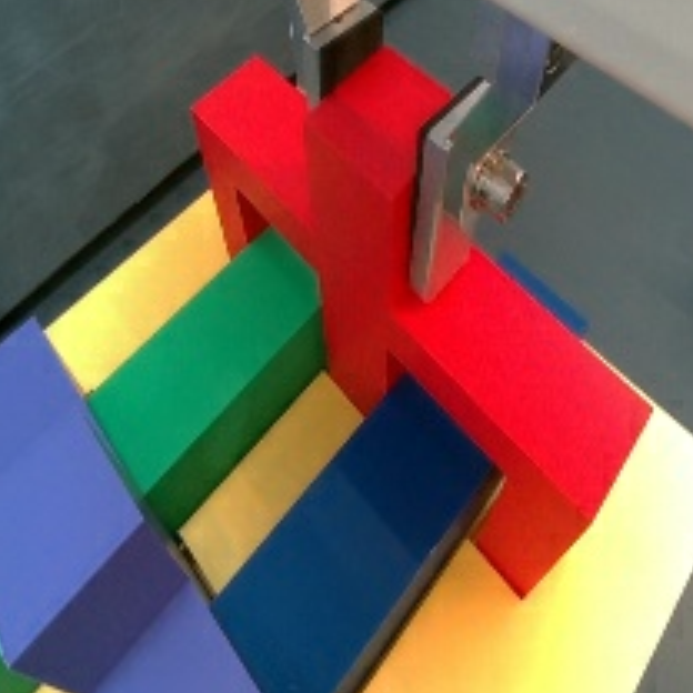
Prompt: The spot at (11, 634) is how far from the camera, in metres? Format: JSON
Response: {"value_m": 0.101}

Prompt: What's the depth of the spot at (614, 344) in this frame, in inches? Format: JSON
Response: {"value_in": 10.6}

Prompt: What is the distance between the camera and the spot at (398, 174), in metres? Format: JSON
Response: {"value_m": 0.117}

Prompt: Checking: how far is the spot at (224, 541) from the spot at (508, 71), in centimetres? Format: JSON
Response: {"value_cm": 14.4}

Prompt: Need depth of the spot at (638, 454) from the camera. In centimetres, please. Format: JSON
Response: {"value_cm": 18.8}

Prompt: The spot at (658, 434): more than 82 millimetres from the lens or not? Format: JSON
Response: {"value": true}

